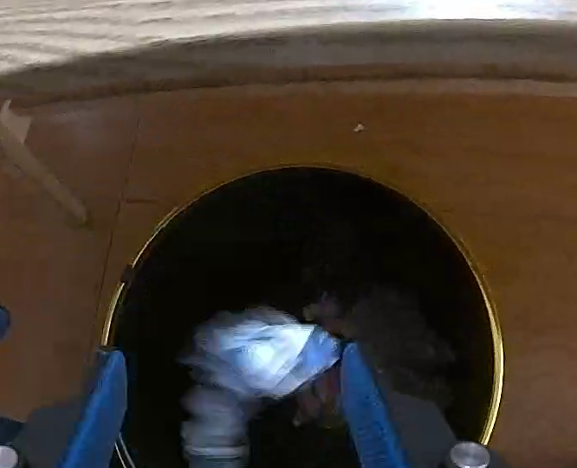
How far does the camera sit from pixel (x=249, y=80)? Report lengths in metres. Round it. Use a full sentence.
The range from the camera to pixel (x=249, y=80) is 0.15 metres.
Guess how far pixel (x=217, y=195) is from the lens. Report lengths in metres. Round it. Use a full sentence.
Pixel (x=217, y=195) has a depth from the camera of 0.34 metres.
Identify whichever of pixel (x=1, y=157) and pixel (x=214, y=112) lies farther from the camera. Use a full sentence.
Of pixel (x=1, y=157) and pixel (x=214, y=112), the one sitting further away is pixel (x=214, y=112).
How far is pixel (x=430, y=147) from where the picture was taken? Report lengths in metres. Round it. Use a full sentence.
From the look of it, pixel (x=430, y=147) is 0.57 metres from the camera.
